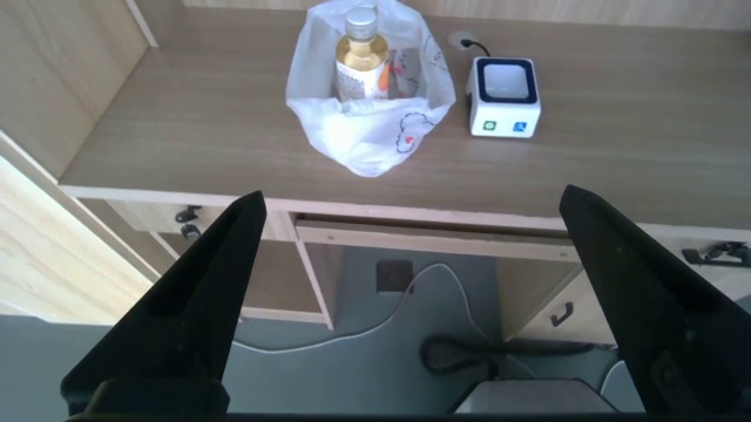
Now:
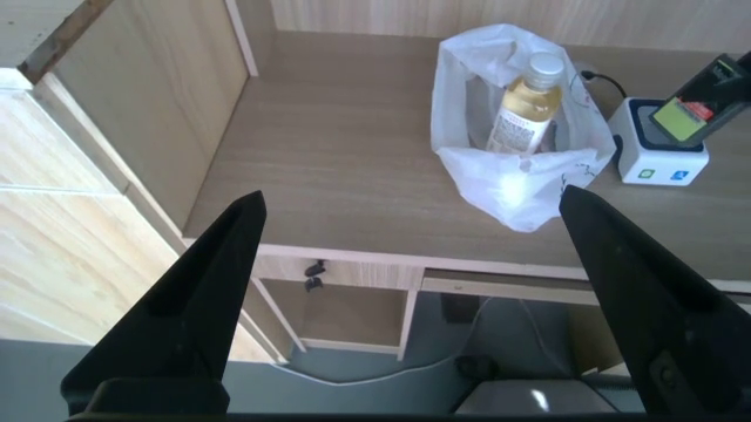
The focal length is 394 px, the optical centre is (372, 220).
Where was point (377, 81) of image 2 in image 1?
[268, 50]
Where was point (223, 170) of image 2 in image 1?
[108, 128]
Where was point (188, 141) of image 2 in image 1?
[64, 97]
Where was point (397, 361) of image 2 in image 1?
[328, 330]
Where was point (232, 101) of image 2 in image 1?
[127, 68]
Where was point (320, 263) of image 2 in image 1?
[191, 209]
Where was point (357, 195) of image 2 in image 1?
[225, 147]
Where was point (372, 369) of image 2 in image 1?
[304, 337]
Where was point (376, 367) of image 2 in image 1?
[308, 335]
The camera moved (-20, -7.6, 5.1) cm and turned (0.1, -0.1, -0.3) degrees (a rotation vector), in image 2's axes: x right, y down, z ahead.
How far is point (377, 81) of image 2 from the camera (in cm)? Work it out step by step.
Match in image 1: (268, 50)
Lens distortion: small
Without the rotation = (268, 50) rotated by (-0.1, 0.1, 0.3) degrees = (270, 50)
Shift in x = 270 - 377 = -107 px
Pixels from centre = 270 - 372 = -102 px
Depth = (focal length * move right - pixels from centre * move ahead) / shift = (394 * (-20) - (-102) * 5.1) / (-107) = (-7880 - (-520.2)) / (-107) = -7359.8 / (-107) = 68.8 cm
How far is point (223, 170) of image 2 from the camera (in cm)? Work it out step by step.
Match in image 1: (108, 128)
Lens distortion: small
Without the rotation = (108, 128) rotated by (-0.1, 0.1, 0.3) degrees = (110, 127)
Shift in x = 110 - 223 = -113 px
Pixels from centre = 110 - 372 = -262 px
Depth = (focal length * move right - pixels from centre * move ahead) / shift = (394 * (-20) - (-262) * 5.1) / (-113) = (-7880 - (-1336.2)) / (-113) = -6543.8 / (-113) = 57.9 cm
